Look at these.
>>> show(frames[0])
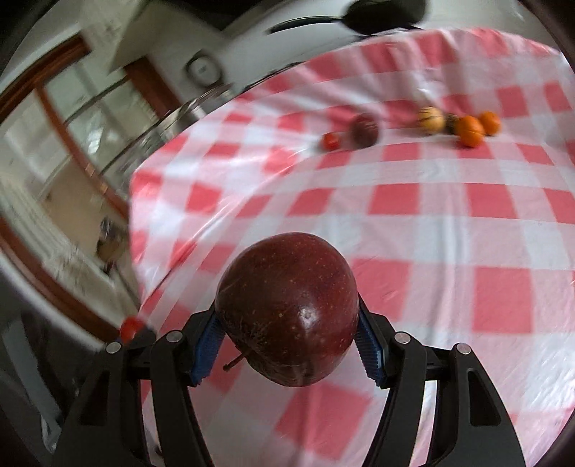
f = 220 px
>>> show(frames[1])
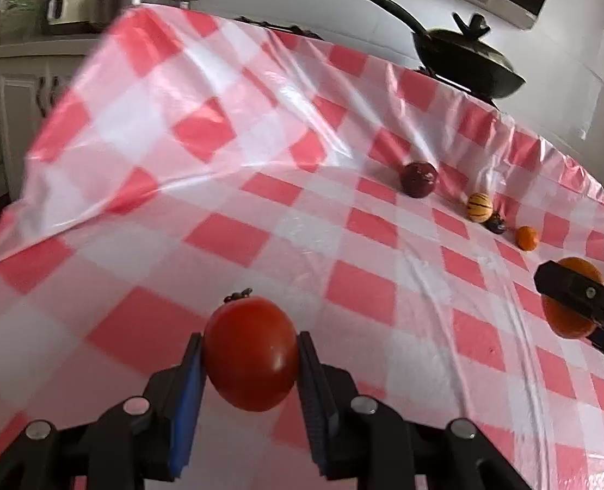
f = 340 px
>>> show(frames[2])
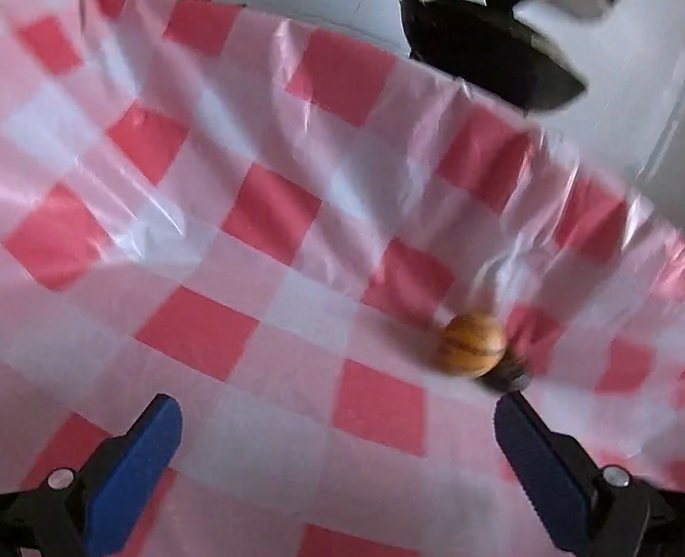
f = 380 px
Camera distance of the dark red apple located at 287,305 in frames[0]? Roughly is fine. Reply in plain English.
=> The z-distance from the camera to the dark red apple located at 287,305 in frames[0] is 3in.
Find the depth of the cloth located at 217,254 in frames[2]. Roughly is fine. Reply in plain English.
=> From where the picture was taken, the cloth located at 217,254 in frames[2] is about 10in away.
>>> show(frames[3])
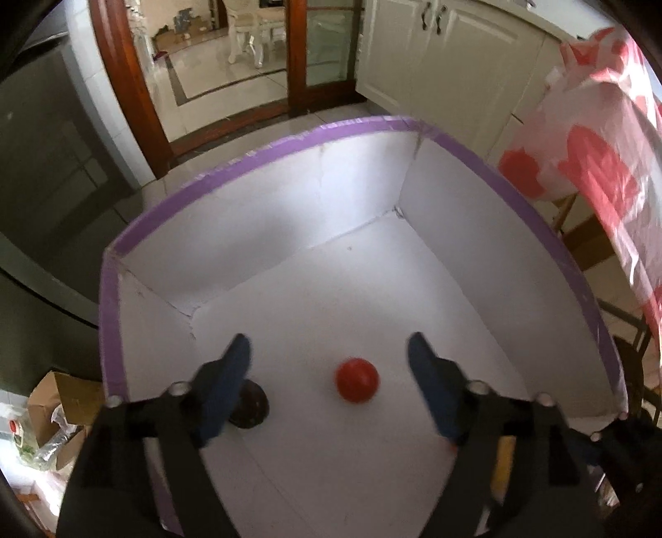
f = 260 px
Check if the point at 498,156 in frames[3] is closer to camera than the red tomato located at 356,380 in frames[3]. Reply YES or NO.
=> NO
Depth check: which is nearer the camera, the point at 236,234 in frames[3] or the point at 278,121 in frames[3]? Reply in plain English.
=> The point at 236,234 in frames[3] and the point at 278,121 in frames[3] differ in depth, and the closer of them is the point at 236,234 in frames[3].
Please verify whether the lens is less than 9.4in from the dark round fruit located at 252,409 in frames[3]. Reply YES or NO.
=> YES
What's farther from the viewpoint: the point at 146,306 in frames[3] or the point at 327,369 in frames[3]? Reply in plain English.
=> Seen from the camera, of the point at 146,306 in frames[3] and the point at 327,369 in frames[3] the further one is the point at 327,369 in frames[3].
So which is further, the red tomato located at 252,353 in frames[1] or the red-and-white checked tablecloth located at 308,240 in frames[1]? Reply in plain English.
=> Of the red tomato located at 252,353 in frames[1] and the red-and-white checked tablecloth located at 308,240 in frames[1], the one sitting further away is the red-and-white checked tablecloth.
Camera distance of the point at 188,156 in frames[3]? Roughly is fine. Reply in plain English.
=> From the lens, the point at 188,156 in frames[3] is about 39in away.
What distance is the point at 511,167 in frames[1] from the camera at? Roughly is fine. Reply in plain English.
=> From the lens, the point at 511,167 in frames[1] is about 18in away.
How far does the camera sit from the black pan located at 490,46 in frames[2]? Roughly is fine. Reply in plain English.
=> The camera sees the black pan located at 490,46 in frames[2] at a depth of 15in.
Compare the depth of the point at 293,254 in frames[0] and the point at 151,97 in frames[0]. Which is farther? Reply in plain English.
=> Between the point at 151,97 in frames[0] and the point at 293,254 in frames[0], the one that lies farther from the camera is the point at 151,97 in frames[0].
